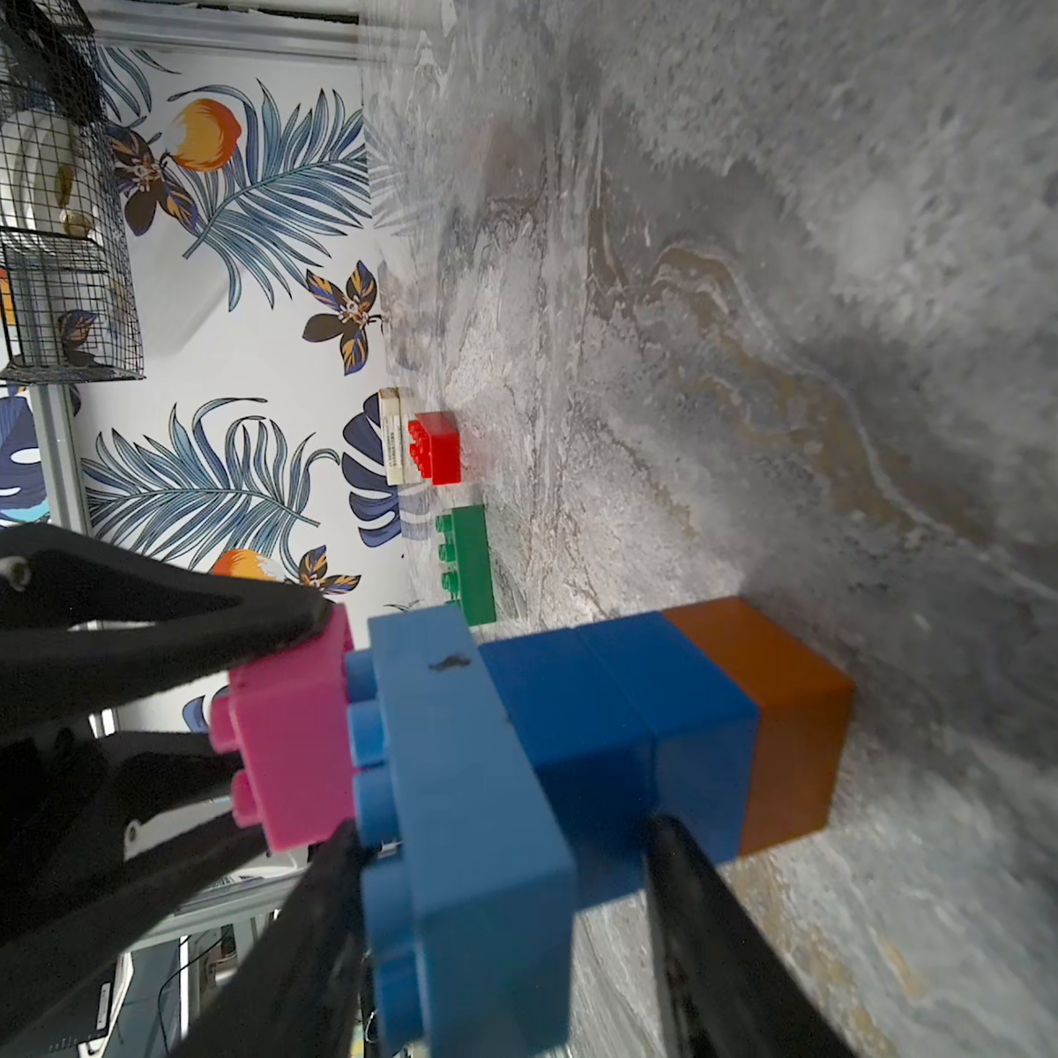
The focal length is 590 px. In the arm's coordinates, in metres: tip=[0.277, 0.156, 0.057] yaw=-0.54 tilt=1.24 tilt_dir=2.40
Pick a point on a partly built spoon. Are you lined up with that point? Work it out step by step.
Partly built spoon: pixel (618, 732)
Spot straight below the gripper: (805, 774)
Offset right in the picture ≈ 0.005 m (measured in the arm's xy plane; from this camera angle, the point appears left of the landing spot)
Offset up in the picture ≈ 0.021 m
Picture right, in the arm's axes = (cos(yaw), sin(yaw)) = (cos(-0.54), sin(-0.54)) = (0.858, -0.514)
Picture up, in the arm's axes = (-sin(yaw), cos(yaw)) = (0.514, 0.858)
Move = offset right × picture right + offset up × picture up = 0.005 × (0.858, -0.514) + 0.021 × (0.514, 0.858) = (0.015, 0.015) m
Target = tip + move = (0.277, 0.156) + (0.015, 0.015) = (0.292, 0.171) m
Length of the move = √(0.015² + 0.015²) = 0.021 m
Lined up (within 0.02 m)? 0.021 ≥ 0.02, so no
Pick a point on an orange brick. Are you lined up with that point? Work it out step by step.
Orange brick: pixel (789, 725)
Spot straight below the gripper: (805, 774)
Offset right in the picture ≈ 0.008 m (measured in the arm's xy plane; from this camera angle, the point appears left of the landing spot)
Offset up in the picture ≈ 0.019 m
Picture right, in the arm's axes = (cos(yaw), sin(yaw)) = (cos(-0.54), sin(-0.54)) = (0.858, -0.514)
Picture up, in the arm's axes = (-sin(yaw), cos(yaw)) = (0.514, 0.858)
Move = offset right × picture right + offset up × picture up = 0.008 × (0.858, -0.514) + 0.019 × (0.514, 0.858) = (0.017, 0.012) m
Target = tip + move = (0.277, 0.156) + (0.017, 0.012) = (0.294, 0.168) m
Length of the move = √(0.017² + 0.012²) = 0.021 m
Lined up (within 0.02 m)? 0.021 ≥ 0.02, so no
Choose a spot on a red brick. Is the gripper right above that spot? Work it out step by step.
Red brick: pixel (436, 449)
Spot straight below the gripper: (805, 774)
Offset right in the picture ≈ -0.287 m
Offset up in the picture ≈ 0.013 m
Picture right, in the arm's axes = (cos(yaw), sin(yaw)) = (cos(-0.54), sin(-0.54)) = (0.858, -0.514)
Picture up, in the arm's axes = (-sin(yaw), cos(yaw)) = (0.514, 0.858)
Move = offset right × picture right + offset up × picture up = -0.287 × (0.858, -0.514) + 0.013 × (0.514, 0.858) = (-0.240, 0.159) m
Target = tip + move = (0.277, 0.156) + (-0.240, 0.159) = (0.037, 0.315) m
Length of the move = √((-0.240)² + 0.159²) = 0.288 m
Lined up (within 0.02 m)? 0.288 ≥ 0.02, so no
